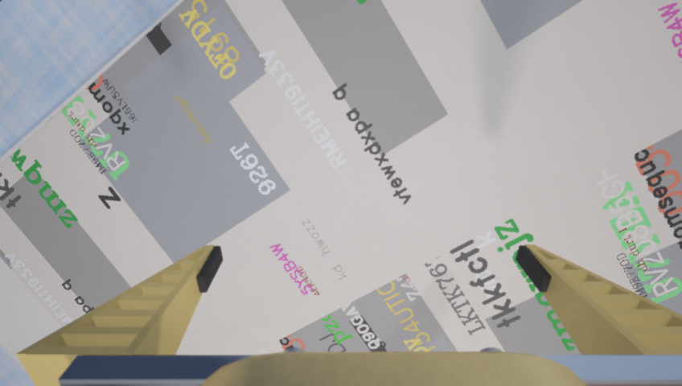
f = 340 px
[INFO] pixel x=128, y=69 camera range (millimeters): 131
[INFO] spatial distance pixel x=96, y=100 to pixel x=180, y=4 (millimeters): 53
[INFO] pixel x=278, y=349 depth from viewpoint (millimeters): 155
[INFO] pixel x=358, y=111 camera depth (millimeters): 125
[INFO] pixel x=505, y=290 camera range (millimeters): 135
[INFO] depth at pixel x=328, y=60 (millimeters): 121
